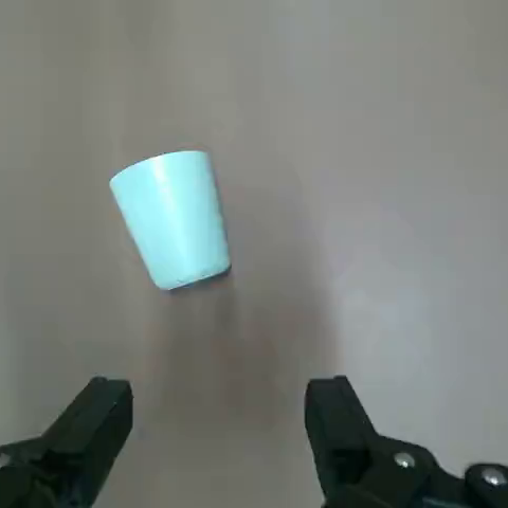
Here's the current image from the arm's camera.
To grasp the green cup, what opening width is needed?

6.6 cm

